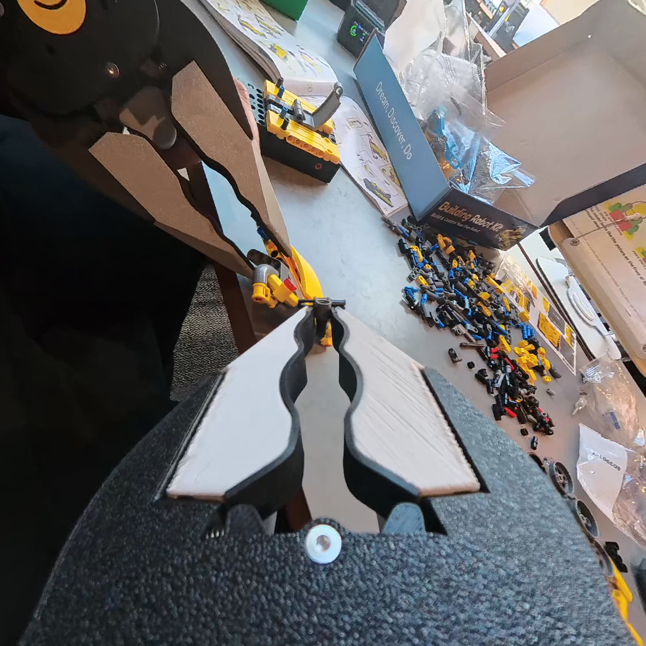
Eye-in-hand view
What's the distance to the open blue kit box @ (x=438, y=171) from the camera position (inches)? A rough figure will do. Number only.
15
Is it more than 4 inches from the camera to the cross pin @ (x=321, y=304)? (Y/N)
Y.
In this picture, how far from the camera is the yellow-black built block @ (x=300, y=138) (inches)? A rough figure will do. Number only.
12
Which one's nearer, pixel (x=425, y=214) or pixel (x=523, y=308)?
pixel (x=425, y=214)
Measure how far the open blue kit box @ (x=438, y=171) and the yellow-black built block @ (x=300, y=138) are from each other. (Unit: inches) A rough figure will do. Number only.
7
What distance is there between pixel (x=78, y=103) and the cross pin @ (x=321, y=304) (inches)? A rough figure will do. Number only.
6
